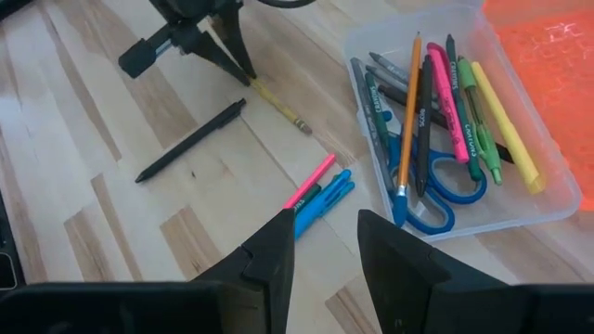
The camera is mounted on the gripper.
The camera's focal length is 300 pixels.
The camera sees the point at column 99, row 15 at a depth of 17.4 inches.
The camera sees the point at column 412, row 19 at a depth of 11.8 inches.
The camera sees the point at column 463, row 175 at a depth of 10.2 inches.
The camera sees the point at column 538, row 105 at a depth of 10.9 inches.
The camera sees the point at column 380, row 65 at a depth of 12.4 inches.
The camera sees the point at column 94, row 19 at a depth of 17.4 inches.
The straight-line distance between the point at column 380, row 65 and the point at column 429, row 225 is 6.8 inches.
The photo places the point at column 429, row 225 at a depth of 9.6 inches.
